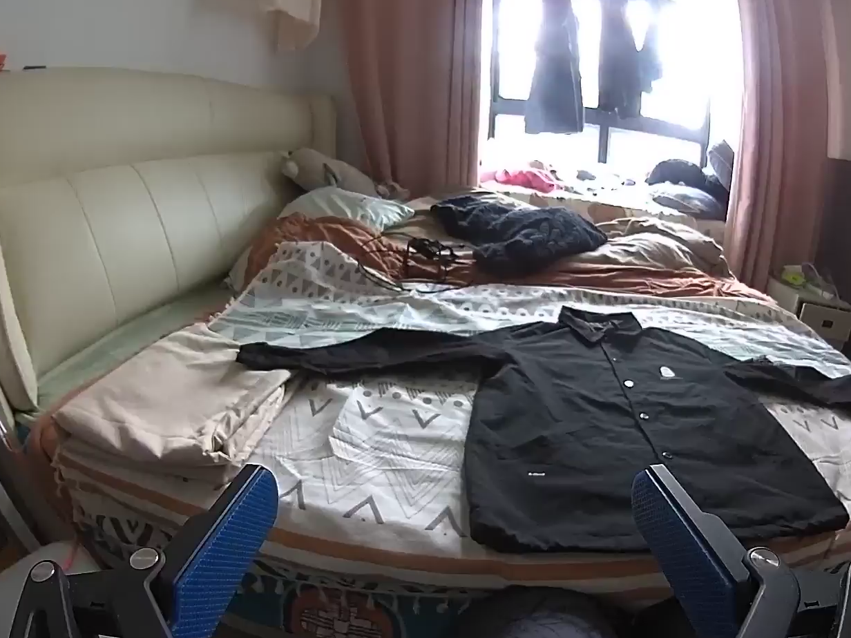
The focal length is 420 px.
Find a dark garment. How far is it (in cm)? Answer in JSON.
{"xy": [515, 242], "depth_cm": 118.3}
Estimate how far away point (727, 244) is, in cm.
171.2
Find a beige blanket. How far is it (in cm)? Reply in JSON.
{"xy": [181, 410], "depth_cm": 48.1}
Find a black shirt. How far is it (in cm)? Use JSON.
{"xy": [584, 400], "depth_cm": 61.3}
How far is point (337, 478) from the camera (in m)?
0.433
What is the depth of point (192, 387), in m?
0.545
